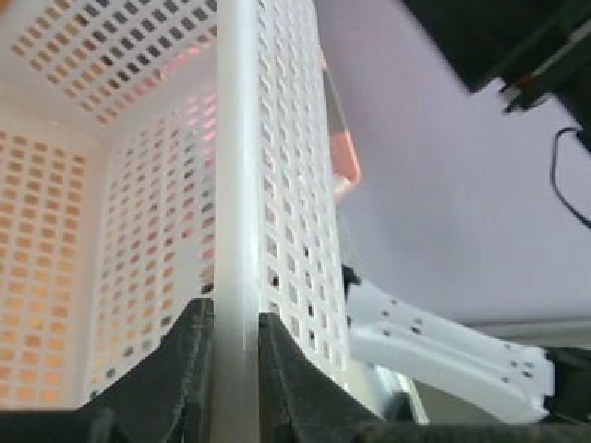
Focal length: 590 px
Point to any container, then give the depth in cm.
(124, 133), 30.1cm
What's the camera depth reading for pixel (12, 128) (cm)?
28.1cm
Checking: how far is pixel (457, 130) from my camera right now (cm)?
74.4cm
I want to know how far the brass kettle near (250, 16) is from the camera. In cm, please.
No brass kettle visible
